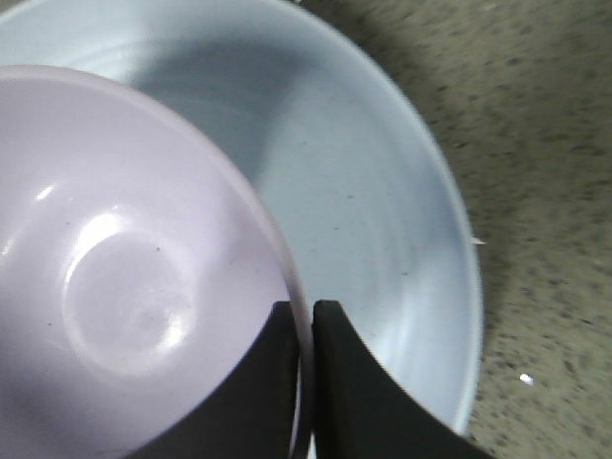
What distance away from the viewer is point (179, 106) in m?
0.178

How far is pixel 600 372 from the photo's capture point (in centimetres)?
17.2

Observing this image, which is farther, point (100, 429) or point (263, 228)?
point (100, 429)

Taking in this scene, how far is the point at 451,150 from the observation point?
176mm

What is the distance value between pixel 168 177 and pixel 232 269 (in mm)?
33

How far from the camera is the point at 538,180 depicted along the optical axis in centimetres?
17.3

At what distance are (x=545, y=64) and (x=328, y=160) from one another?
0.083 meters

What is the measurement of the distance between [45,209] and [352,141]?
3.95 inches

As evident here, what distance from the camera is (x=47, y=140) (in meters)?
0.136

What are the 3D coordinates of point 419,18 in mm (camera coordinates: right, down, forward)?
(41, -76, 176)

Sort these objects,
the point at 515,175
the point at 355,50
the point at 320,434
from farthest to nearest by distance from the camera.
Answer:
the point at 515,175, the point at 355,50, the point at 320,434

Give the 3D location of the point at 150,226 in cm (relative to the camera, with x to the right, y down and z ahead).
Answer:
(-4.9, -0.1, 15.7)

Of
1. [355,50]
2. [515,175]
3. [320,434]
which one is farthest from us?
[515,175]

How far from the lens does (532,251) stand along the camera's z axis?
0.570 feet

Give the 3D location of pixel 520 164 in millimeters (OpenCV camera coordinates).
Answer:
(76, -23, 173)

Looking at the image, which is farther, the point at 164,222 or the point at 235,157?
the point at 235,157

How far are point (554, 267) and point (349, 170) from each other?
0.079m

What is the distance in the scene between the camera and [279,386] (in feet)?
0.262

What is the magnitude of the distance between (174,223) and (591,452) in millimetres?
161

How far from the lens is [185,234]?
0.504 ft

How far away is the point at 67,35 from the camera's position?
0.562 feet

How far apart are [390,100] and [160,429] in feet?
0.414
